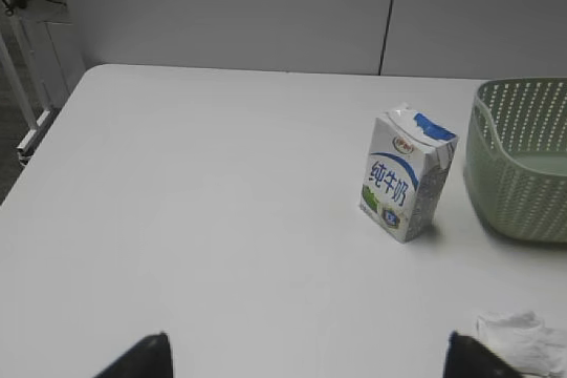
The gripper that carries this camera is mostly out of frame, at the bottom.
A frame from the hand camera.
How close are the fingertips to the basket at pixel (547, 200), distance-wise?
(1) 72 cm
(2) 38 cm
(2) 38 cm
